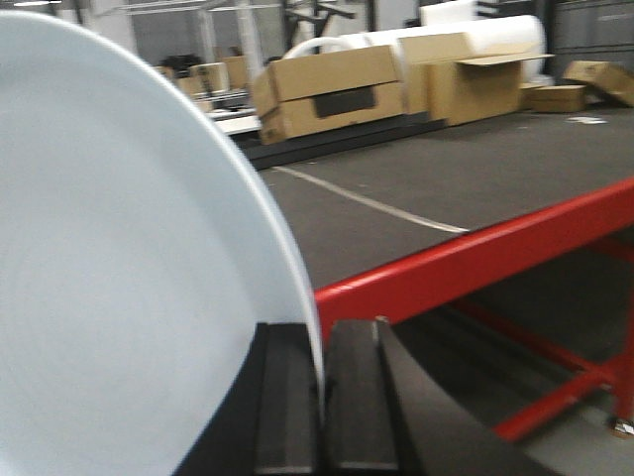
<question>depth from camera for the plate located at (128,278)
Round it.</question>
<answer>16 cm.</answer>
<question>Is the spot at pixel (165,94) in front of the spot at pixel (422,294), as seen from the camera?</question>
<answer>Yes.</answer>
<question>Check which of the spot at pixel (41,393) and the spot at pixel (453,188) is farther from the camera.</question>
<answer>The spot at pixel (453,188).</answer>
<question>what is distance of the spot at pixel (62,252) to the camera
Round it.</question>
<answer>16 cm.</answer>
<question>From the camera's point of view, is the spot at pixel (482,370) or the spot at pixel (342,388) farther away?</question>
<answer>The spot at pixel (482,370).</answer>
